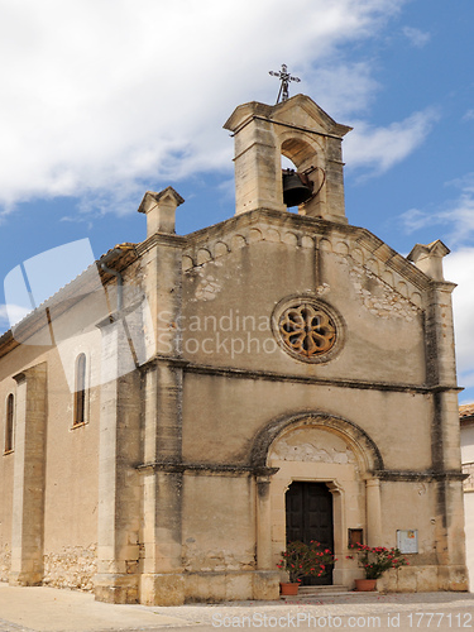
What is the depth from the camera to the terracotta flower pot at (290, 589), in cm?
1470.3
